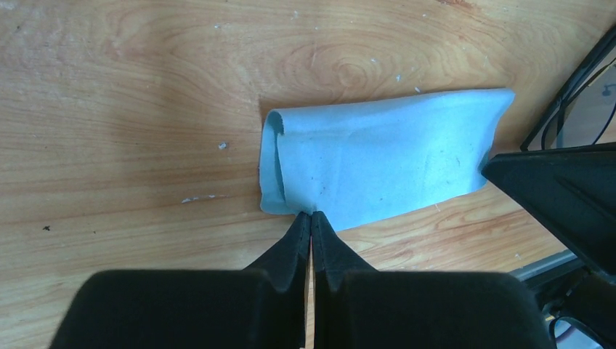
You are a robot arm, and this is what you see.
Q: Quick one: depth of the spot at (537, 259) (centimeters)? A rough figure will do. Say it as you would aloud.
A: thirty centimetres
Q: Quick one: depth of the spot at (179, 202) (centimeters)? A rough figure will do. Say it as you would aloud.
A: twelve centimetres
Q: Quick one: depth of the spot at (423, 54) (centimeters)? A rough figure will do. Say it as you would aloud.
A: fourteen centimetres
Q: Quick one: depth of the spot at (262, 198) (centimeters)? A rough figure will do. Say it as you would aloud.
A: fourteen centimetres
